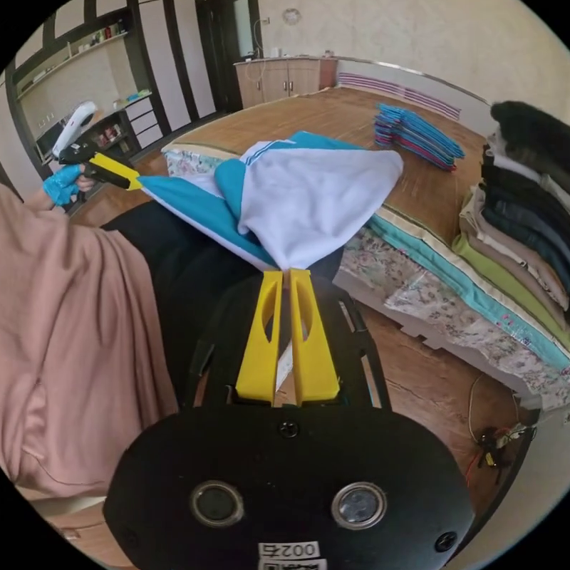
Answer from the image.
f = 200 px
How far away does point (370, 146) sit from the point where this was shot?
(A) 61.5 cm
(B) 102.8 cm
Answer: A
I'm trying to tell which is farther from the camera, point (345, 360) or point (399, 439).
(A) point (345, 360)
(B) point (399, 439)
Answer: A
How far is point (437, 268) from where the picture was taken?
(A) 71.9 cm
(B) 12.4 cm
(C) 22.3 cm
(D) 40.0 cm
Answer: D
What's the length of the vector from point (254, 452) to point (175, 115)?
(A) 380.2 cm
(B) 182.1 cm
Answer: A
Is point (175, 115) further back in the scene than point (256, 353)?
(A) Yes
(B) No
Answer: A
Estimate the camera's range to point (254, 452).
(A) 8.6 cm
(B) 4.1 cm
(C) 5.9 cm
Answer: B
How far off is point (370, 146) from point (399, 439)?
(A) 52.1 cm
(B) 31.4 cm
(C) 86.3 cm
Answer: C
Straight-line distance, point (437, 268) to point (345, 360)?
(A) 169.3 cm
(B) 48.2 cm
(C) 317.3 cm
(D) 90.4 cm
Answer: B
